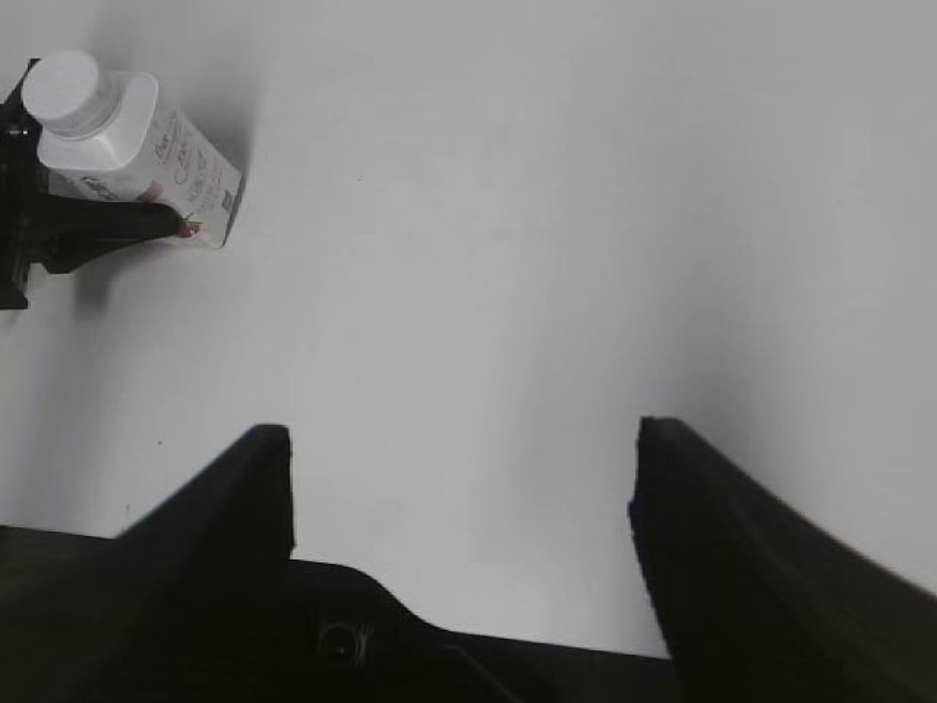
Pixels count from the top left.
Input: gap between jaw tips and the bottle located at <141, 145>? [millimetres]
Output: 311 millimetres.
